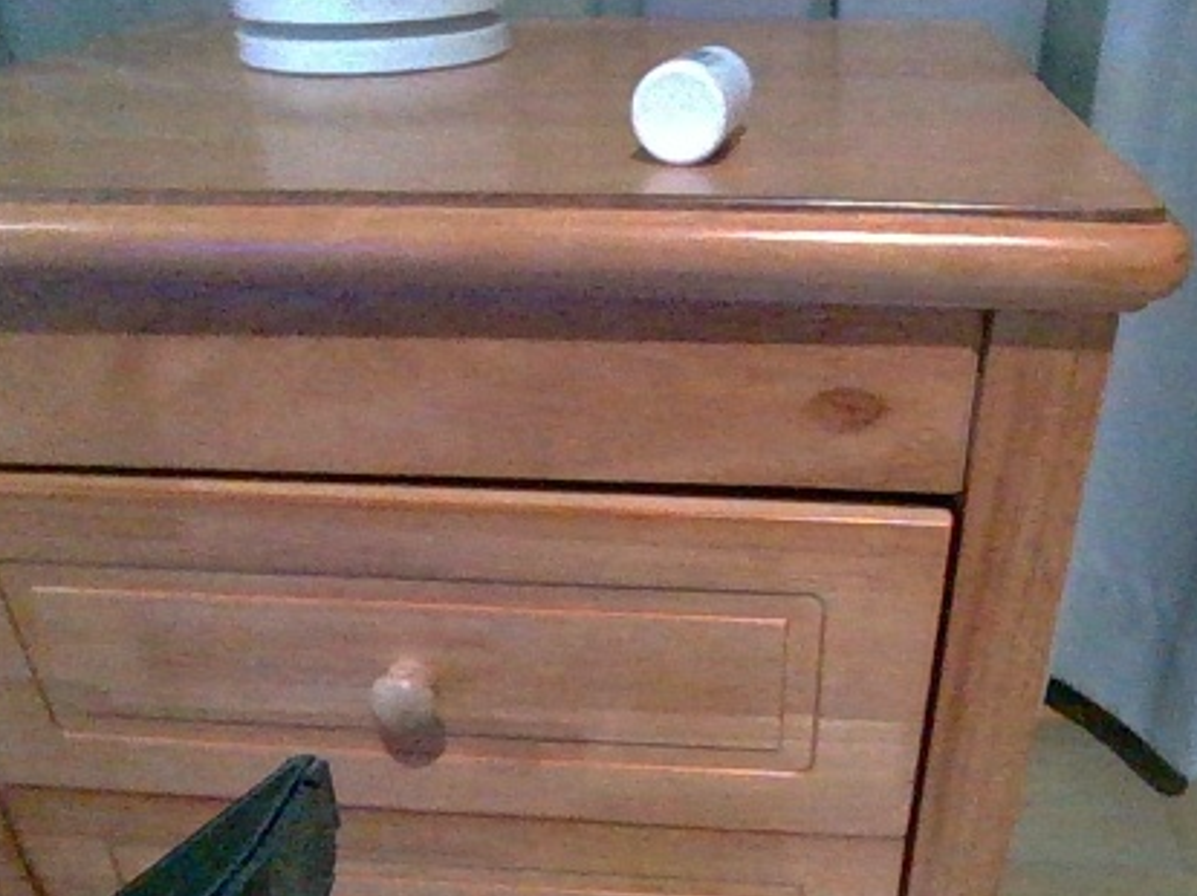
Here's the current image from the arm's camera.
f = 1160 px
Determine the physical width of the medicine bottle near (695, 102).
Maybe 3.0 centimetres.
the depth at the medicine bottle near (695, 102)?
The camera is 35.4 centimetres from the medicine bottle near (695, 102).
